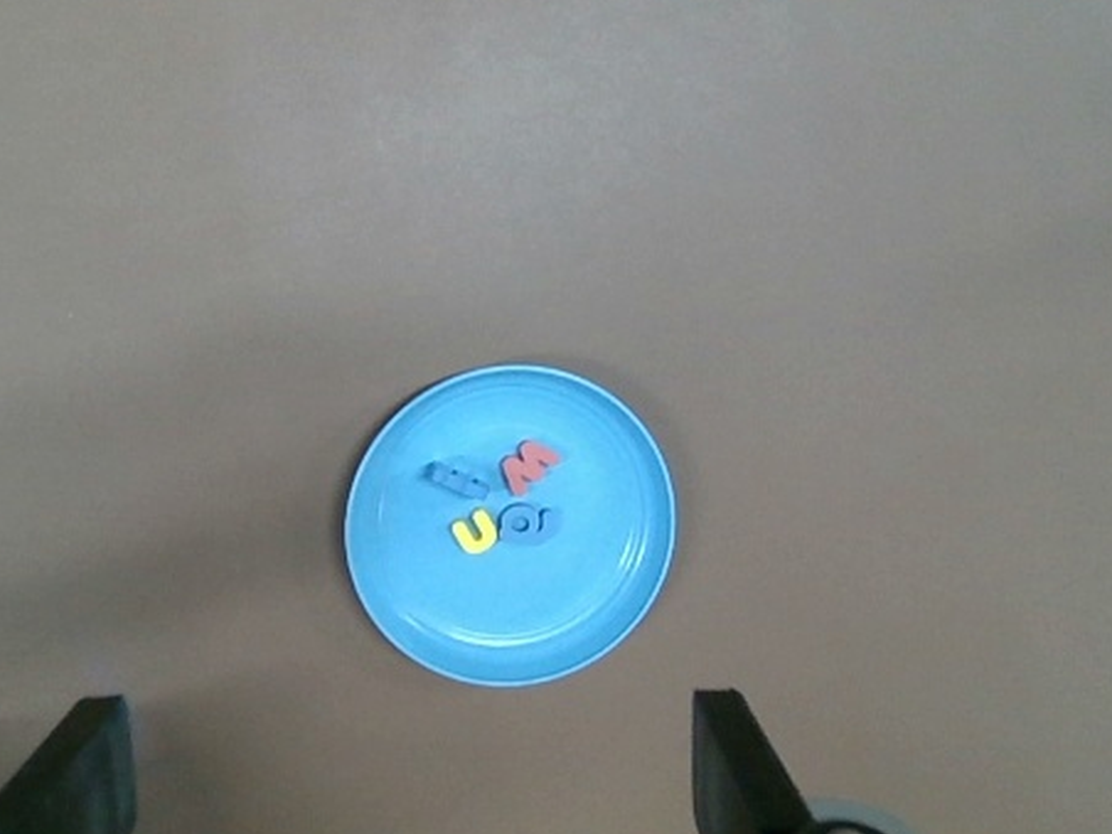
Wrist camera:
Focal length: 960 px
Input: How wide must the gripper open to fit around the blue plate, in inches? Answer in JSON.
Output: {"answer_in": 7.8}
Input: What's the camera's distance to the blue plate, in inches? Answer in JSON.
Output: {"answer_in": 22.9}
